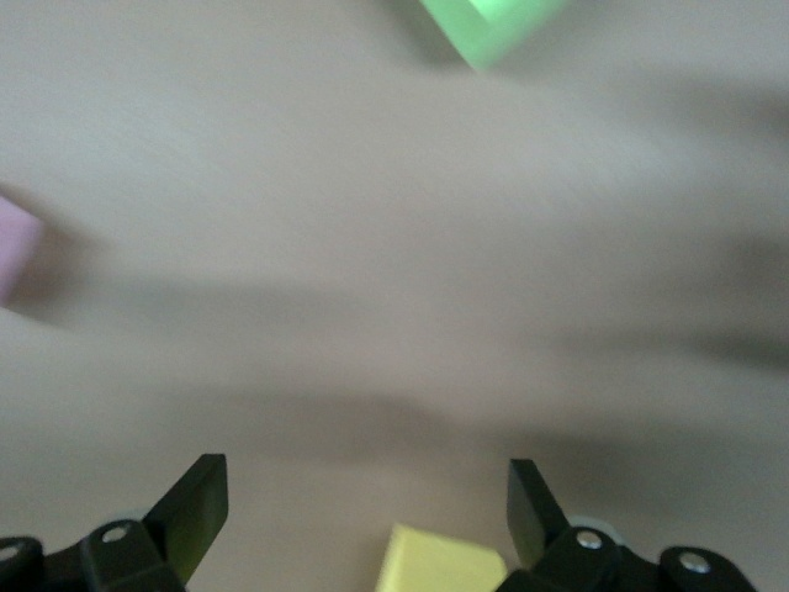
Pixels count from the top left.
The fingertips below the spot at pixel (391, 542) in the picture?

no

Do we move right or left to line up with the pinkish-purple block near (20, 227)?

left

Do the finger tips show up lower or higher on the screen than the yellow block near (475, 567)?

higher

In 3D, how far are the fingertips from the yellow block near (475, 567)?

15.5 centimetres

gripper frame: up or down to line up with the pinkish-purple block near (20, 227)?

up

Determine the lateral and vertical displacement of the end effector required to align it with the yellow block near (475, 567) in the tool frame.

right: 5.5 centimetres and down: 10.2 centimetres

